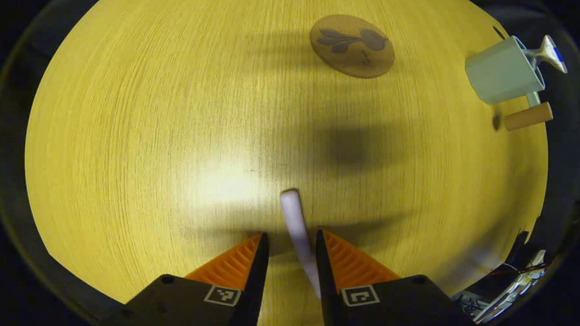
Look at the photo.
Is the point at [390, 261] farther from the camera than the point at [352, 279]? Write 1 for yes and 0 for no. 1
Is the point at [380, 271] farther from the camera than the point at [363, 158]? Write 1 for yes and 0 for no. 0
Is the point at [446, 230] farther from the camera than the point at [196, 119]? Write 1 for yes and 0 for no. 1
